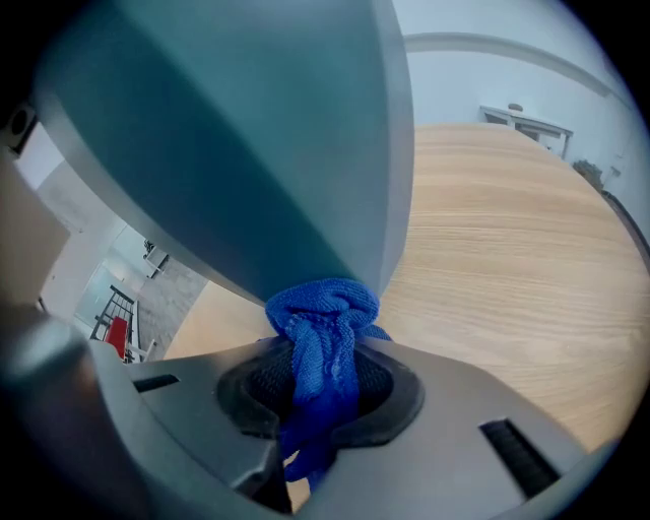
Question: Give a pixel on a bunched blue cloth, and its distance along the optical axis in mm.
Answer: (323, 330), 88 millimeters

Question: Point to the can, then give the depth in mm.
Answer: I don't see a can.

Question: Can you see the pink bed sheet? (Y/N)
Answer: N

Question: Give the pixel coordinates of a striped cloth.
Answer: I can't answer that: there isn't a striped cloth in the photo.

